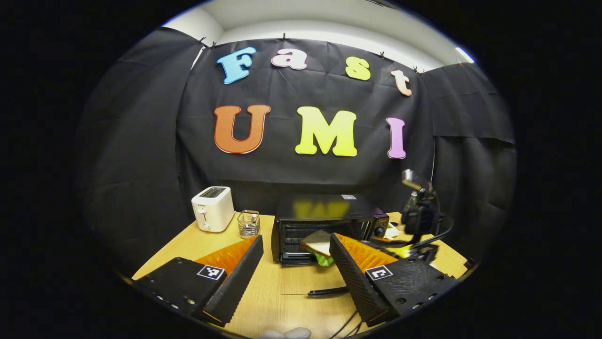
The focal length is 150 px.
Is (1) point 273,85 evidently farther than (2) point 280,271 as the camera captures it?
Yes

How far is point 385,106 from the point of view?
0.701m

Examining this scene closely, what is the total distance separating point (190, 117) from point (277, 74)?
1.742 feet

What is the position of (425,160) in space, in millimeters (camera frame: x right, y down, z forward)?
(858, -99, 749)

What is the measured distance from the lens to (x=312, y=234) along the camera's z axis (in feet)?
1.365

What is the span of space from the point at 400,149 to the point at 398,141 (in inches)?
2.45

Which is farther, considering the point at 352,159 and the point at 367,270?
the point at 352,159

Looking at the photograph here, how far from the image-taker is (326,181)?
2.352 ft

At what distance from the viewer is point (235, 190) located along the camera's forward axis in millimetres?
682

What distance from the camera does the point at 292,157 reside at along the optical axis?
0.690m

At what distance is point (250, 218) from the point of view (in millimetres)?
488

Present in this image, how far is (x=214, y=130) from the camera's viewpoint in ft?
2.073

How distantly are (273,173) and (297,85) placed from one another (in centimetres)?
52.4

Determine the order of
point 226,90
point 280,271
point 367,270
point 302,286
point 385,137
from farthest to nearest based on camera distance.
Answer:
point 385,137 > point 226,90 > point 280,271 > point 302,286 > point 367,270

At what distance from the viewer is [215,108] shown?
615 mm

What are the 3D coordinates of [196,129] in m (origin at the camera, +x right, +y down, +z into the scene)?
(-0.526, -0.254, 0.612)

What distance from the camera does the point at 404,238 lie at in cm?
44.0

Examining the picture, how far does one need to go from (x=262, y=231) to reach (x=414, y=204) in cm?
62.3

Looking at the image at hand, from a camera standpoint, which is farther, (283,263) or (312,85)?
(312,85)

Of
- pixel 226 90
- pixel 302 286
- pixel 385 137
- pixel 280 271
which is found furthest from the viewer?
pixel 385 137

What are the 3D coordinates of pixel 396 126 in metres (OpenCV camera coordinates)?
(0.570, -0.308, 0.708)

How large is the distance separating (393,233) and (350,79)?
2.981 ft

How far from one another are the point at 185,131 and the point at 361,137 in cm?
93.5
